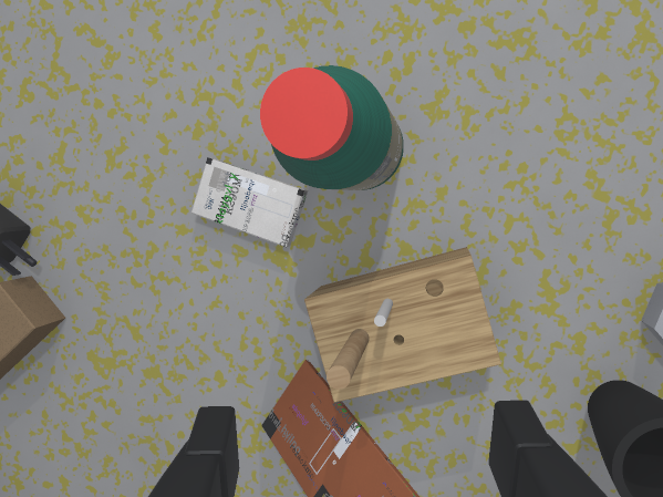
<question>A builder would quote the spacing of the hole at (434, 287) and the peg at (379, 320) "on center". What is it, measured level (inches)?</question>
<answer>approx. 1 inch</answer>
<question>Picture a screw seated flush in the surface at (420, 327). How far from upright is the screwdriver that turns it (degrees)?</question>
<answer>approx. 0°</answer>
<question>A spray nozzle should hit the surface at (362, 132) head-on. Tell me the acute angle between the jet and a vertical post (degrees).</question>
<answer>approx. 68°</answer>
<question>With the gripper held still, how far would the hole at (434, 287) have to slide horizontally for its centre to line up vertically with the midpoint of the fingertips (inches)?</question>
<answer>approx. 1 inch</answer>
